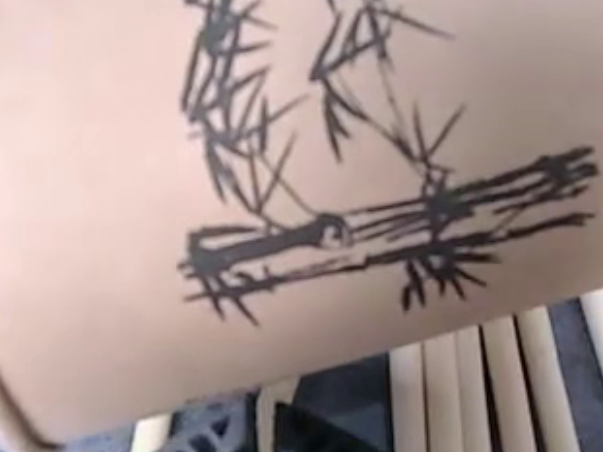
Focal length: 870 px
| the printed cup at (291, 144) distance to camera (centimeters) | 8.3 |
| the surface at (551, 136) distance to camera (centimeters) | 8.8 |
| the surface at (113, 167) distance to camera (centimeters) | 7.9 |
